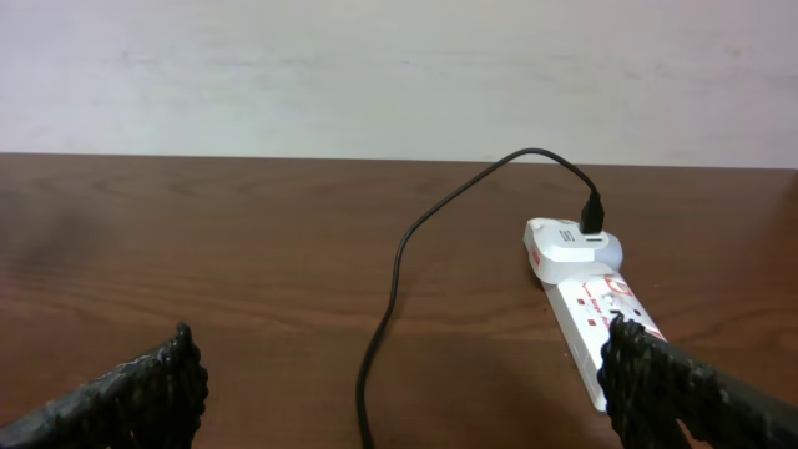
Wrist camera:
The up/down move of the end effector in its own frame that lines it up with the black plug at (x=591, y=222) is 6.7 centimeters down.
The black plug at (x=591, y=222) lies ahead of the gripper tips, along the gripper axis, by 23.3 centimeters.
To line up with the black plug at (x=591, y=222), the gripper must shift right.
